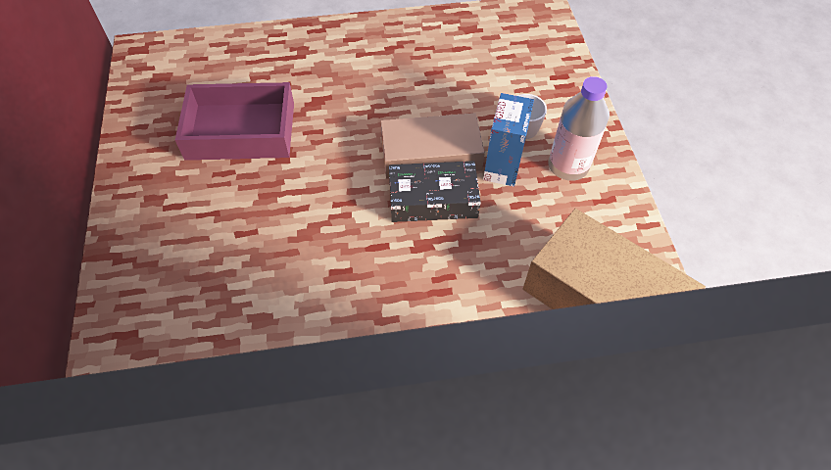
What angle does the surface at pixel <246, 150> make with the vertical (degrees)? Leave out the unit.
0
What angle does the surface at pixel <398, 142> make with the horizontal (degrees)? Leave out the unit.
0
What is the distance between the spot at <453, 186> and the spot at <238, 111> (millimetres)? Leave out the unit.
369
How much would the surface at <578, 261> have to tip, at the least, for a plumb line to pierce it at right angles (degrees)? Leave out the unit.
0
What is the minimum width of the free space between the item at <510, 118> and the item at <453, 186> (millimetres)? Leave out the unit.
15
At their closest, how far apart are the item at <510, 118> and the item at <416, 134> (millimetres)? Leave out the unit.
5
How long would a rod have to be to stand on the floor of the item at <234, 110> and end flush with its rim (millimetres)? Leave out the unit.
38
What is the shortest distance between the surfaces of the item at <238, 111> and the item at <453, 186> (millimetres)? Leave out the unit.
157
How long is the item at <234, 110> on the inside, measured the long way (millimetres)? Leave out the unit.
141
